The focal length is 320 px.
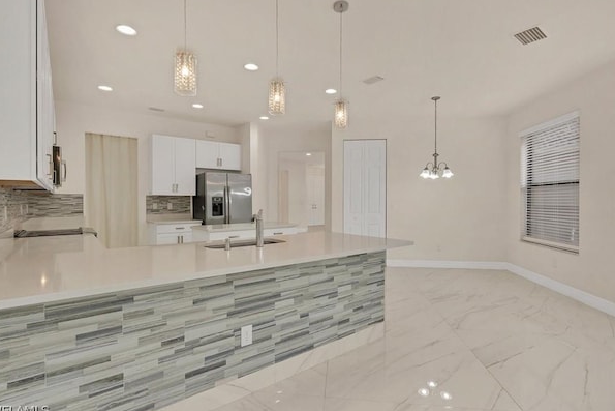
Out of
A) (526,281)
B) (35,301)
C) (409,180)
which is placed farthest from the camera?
(409,180)

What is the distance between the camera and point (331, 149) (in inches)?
246

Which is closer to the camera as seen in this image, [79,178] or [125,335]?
[125,335]

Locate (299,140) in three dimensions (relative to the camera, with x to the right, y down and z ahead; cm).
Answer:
(-18, -137, 672)

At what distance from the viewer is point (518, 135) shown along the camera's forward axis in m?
5.04

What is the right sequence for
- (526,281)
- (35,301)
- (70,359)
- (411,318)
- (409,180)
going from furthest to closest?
(409,180) > (526,281) > (411,318) > (70,359) > (35,301)

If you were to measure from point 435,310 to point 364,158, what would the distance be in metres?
3.05

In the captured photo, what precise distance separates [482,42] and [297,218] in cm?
812

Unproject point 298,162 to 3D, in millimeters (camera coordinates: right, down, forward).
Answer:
(-300, -1394, 10246)

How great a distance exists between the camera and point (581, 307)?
358 centimetres

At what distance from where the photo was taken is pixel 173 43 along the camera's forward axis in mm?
2905

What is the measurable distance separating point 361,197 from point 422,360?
11.9 feet

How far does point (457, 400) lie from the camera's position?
77.5 inches

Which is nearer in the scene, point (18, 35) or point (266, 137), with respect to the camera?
point (18, 35)

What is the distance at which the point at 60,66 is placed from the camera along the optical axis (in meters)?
3.40

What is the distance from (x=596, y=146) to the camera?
358cm

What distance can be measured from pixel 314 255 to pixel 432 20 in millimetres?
2077

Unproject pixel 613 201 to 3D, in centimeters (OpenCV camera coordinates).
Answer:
(326, -5, 340)

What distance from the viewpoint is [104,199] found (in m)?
5.05

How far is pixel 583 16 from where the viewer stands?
8.11ft

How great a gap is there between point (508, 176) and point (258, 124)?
176 inches

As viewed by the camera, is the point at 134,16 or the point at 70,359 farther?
the point at 134,16

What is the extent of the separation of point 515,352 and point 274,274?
2053 millimetres
